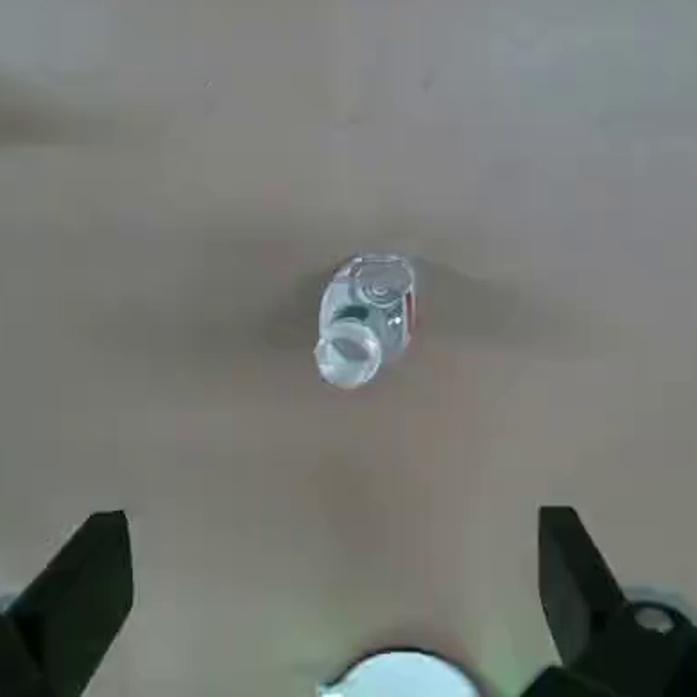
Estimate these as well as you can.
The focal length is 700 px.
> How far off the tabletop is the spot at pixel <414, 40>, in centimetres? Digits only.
0.0
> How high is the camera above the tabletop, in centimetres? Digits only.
60.3
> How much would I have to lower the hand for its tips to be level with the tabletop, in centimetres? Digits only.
46.4
